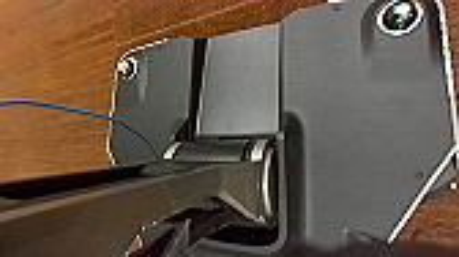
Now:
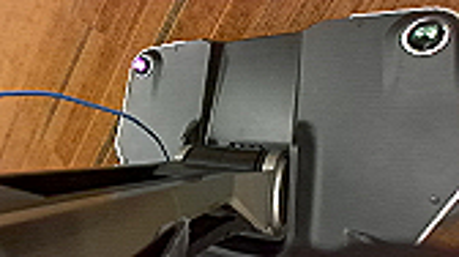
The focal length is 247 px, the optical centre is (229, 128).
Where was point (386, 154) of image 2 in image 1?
[371, 135]
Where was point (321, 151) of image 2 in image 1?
[307, 138]
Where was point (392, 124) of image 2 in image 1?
[374, 105]
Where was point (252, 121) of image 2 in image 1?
[239, 114]
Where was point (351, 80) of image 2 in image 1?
[332, 66]
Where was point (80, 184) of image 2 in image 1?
[62, 187]
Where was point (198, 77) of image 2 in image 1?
[182, 75]
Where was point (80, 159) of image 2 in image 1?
[75, 168]
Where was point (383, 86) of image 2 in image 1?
[364, 68]
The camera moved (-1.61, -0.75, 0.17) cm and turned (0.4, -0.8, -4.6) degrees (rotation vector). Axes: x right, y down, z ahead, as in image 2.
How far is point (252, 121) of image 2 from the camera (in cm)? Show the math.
In image 1: (239, 114)
Lens distortion: small
With the camera's turn undone = (239, 114) rotated by (-0.4, 0.8, 4.6) degrees = (243, 117)
Disparity in x = 243 - 252 = -9 px, too small to triangulate
Depth by eye ≈ 48.2 cm
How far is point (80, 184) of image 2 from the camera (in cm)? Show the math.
In image 1: (62, 187)
Lens distortion: small
With the camera's turn undone = (62, 187) rotated by (-0.4, 0.8, 4.6) degrees = (63, 175)
Disparity in x = 63 - 80 = -17 px
Pixels from centre = 63 - 229 = -166 px
Depth = (focal length × move right - pixels from centre × move ahead) / disparity = (247 × (-1.61) - (-166) × 0.17) / (-17) = (-397.67 - (-28.22)) / (-17) = -369.45 / (-17) = 21.7 cm
